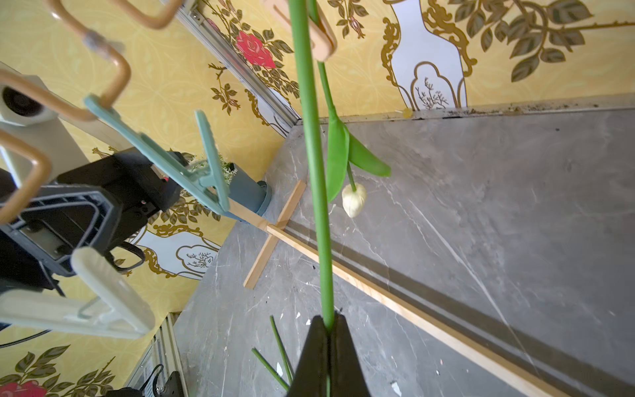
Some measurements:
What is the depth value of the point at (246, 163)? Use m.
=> roughly 0.79 meters
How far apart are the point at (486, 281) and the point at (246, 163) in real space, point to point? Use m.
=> roughly 0.73 meters
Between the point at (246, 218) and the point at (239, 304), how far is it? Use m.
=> roughly 0.20 meters
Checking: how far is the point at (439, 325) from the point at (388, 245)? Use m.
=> roughly 0.14 meters
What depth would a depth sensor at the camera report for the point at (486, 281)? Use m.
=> roughly 0.27 meters
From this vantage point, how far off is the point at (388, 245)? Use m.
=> roughly 0.37 meters
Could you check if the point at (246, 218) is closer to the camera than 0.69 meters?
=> yes
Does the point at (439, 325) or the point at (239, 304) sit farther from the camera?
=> the point at (239, 304)
